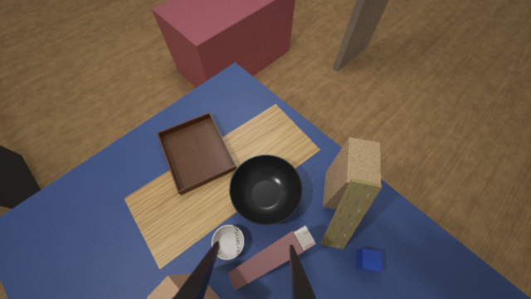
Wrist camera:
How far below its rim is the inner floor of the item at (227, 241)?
3 centimetres.
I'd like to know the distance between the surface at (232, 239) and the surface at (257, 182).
17 centimetres.
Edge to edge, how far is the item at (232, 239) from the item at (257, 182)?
3 centimetres.
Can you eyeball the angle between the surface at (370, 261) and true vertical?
90 degrees.
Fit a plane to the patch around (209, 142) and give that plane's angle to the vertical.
90 degrees.
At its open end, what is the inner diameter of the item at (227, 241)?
8 centimetres.
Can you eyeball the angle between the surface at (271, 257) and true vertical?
42 degrees.
